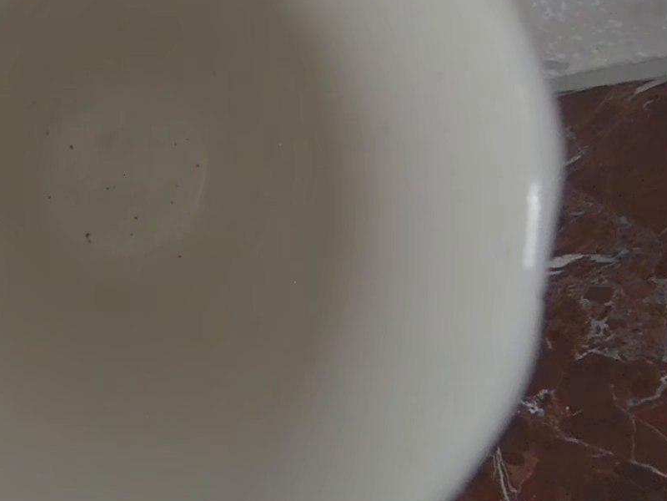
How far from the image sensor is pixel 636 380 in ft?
1.474

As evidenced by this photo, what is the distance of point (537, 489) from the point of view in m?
0.448

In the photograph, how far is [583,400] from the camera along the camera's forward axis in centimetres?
46.4

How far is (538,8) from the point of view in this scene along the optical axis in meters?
0.647

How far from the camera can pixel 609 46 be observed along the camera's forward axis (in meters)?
0.647

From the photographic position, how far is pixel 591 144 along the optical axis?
0.601m

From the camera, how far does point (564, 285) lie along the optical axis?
531 mm

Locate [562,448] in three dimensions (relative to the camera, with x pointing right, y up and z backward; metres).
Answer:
(0.137, -0.119, -0.454)

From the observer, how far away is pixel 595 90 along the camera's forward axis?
0.639 metres

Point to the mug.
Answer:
(161,217)
